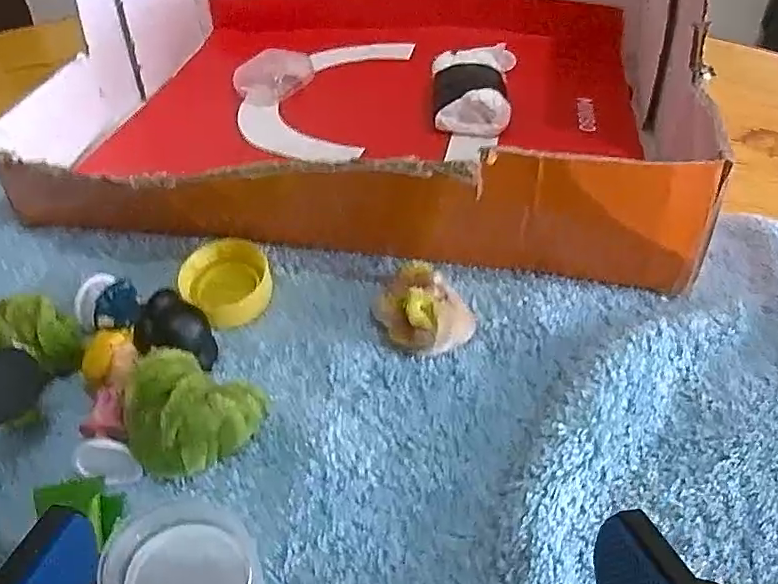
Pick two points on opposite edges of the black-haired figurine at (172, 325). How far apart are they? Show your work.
Real span ≈ 2.5 cm
Opposite edges: (137, 316), (214, 337)
Apparent span = √((214 − 137)² + (337 − 316)²) = 80 px
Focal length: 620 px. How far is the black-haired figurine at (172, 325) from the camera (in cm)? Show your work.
Depth = focal length × real span ÷ apparent span = 620 × 2.5 ÷ 80 = 19.4 cm
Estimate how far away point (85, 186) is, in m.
0.207
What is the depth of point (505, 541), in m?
0.140
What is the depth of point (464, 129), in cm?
25.1
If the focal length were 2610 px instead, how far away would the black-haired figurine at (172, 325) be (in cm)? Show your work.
Depth = focal length × real span ÷ apparent span = 2610 × 2.5 ÷ 80 = 81.6 cm
